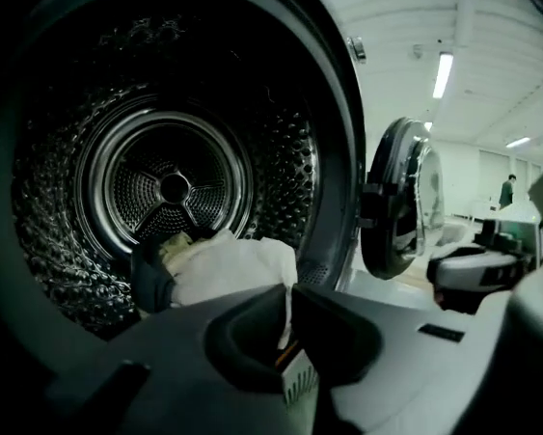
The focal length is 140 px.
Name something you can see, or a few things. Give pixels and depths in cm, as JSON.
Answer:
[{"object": "drum", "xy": [170, 190], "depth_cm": 41.9}]

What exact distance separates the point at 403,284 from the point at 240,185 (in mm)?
1057

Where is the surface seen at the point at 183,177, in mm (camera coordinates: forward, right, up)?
(440, -292, 128)

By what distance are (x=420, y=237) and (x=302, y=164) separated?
0.36m

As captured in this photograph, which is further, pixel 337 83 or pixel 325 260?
pixel 325 260

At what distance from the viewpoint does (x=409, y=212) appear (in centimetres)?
22.5

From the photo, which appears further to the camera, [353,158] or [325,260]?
[325,260]

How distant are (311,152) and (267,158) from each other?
175mm

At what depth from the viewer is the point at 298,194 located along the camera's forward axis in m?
0.45

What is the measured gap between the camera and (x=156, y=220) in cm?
40.7

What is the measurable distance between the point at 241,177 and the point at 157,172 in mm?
295

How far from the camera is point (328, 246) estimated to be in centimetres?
27.2

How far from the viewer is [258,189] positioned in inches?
22.75

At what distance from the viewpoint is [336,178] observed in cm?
25.2

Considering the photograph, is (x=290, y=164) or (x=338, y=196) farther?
(x=290, y=164)

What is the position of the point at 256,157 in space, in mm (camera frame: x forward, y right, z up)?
(521, -60, 224)

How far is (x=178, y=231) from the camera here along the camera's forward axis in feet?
1.52

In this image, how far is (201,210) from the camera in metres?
0.51
